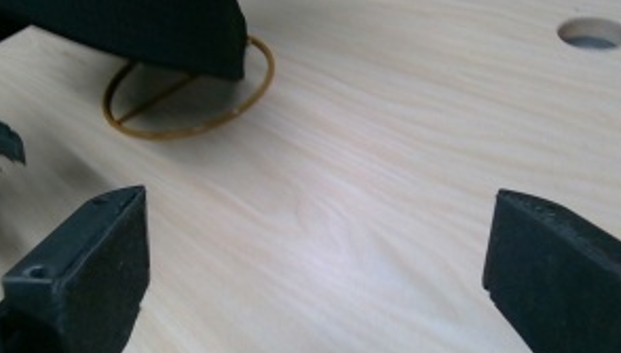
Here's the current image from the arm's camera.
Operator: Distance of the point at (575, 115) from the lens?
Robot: Roughly 31.8 centimetres.
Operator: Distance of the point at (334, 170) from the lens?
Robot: Roughly 31.5 centimetres.
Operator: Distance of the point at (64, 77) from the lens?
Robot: Roughly 45.8 centimetres.
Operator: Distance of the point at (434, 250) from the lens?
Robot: Roughly 26.3 centimetres.
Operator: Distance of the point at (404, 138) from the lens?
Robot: Roughly 32.6 centimetres.
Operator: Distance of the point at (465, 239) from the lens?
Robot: Roughly 26.5 centimetres.
